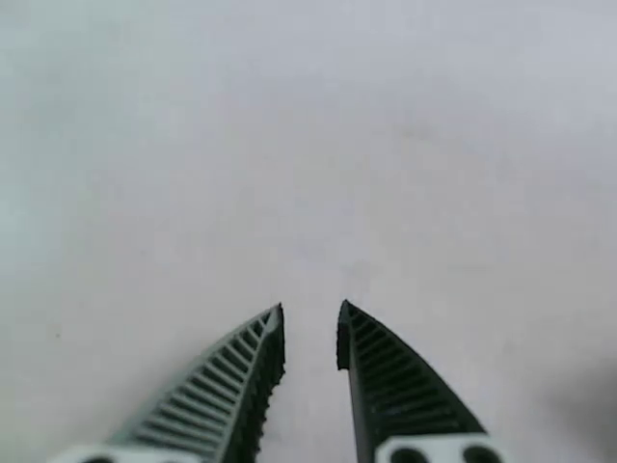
Q1. Checking: how far is the spot at column 392, row 267 from my camera right now, in cm?
A1. 16.3 cm

Q2. What's the camera depth reading for the spot at column 211, row 375, in cm?
A2. 9.6 cm

Q3. How much distance separates the camera from the spot at column 107, row 208, in cm?
A3. 16.2 cm

Q4. What distance separates the spot at column 326, row 180 from the camera, in cm?
A4. 16.6 cm

Q5. Give me the range from the camera to the spot at column 447, row 126. [cm]
A5. 17.0 cm

Q6. How far is the spot at column 107, row 208 away from the spot at column 326, row 180, in cm?
A6. 8.2 cm

Q7. Give me the range from the camera to the spot at column 457, row 367. [cm]
A7. 15.9 cm

Q8. The spot at column 550, row 148 closer than 8 cm to the lens?
A8. No

